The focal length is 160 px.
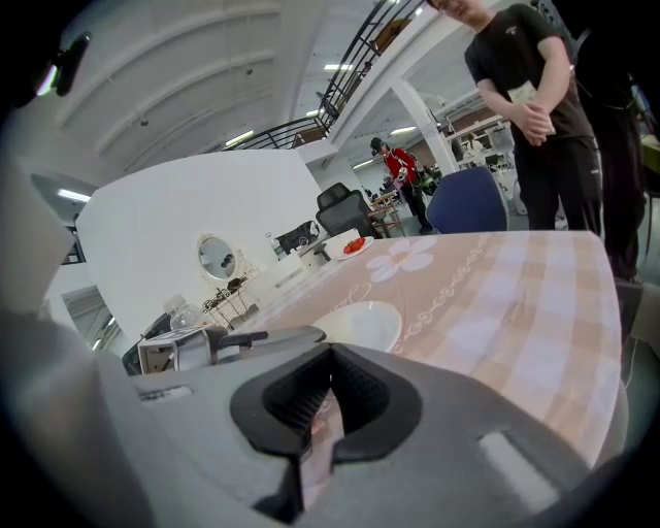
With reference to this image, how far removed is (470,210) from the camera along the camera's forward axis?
20.42 inches

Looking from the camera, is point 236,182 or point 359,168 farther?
point 359,168

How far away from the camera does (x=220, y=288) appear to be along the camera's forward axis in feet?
5.55

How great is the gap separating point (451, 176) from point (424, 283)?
74.1 centimetres

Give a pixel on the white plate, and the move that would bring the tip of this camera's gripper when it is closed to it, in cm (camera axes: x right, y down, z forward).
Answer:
(361, 322), offset (5.1, 3.2, 11.5)

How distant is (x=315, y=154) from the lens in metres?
3.34

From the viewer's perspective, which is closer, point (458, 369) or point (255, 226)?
point (458, 369)

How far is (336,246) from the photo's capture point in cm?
141.8

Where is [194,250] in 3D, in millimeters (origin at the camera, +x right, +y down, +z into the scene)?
(-1709, -185, 1568)

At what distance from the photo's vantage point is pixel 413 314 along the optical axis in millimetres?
183

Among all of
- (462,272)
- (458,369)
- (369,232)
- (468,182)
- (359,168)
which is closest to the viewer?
(458,369)

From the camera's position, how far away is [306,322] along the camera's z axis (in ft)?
1.02

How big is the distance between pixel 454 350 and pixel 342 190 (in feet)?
4.94

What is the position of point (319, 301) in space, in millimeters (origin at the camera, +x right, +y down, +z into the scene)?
(-30, 88, 365)

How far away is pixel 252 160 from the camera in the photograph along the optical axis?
1.74 meters

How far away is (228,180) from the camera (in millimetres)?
1662

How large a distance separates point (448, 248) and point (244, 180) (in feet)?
7.46

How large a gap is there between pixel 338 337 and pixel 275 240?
1.49m
